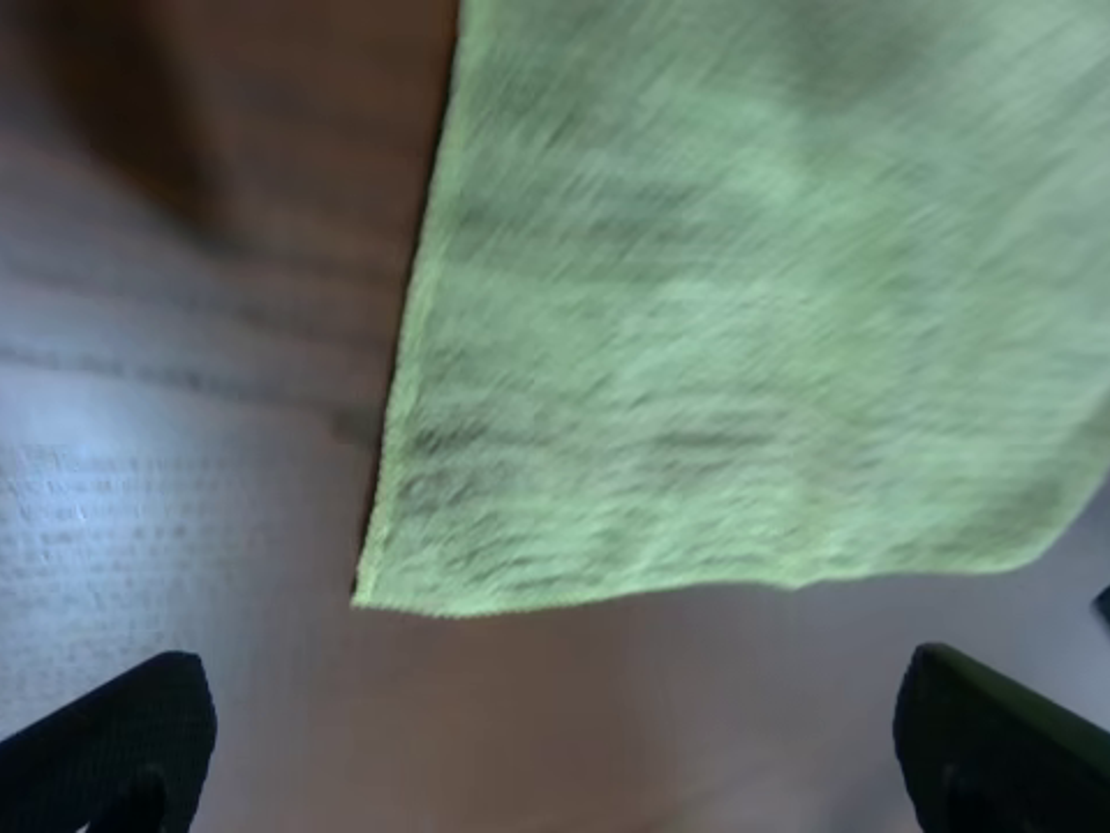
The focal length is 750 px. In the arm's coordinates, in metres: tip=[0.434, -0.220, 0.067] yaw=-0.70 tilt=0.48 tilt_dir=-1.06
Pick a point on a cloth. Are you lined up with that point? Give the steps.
Cloth: at (845, 234)
Going straight down, the gripper lands at: (375, 395)
Offset right in the picture ~ 0.114 m
Offset up in the picture ~ 0.015 m
Picture right, in the arm's axes = (cos(yaw), sin(yaw)) = (cos(-0.70), sin(-0.70)) = (0.765, -0.644)
Picture up, in the arm's axes = (-sin(yaw), cos(yaw)) = (0.644, 0.765)
Move = offset right * picture right + offset up * picture up = 0.114 * (0.765, -0.644) + 0.015 * (0.644, 0.765) = (0.097, -0.062) m
Target = tip + move = (0.434, -0.220) + (0.097, -0.062) = (0.531, -0.282) m
Distance to move = sqrt(0.097**2 + (-0.062)**2) = 0.115 m
Lined up (within 0.02 m)? 0.115 >= 0.02, so no
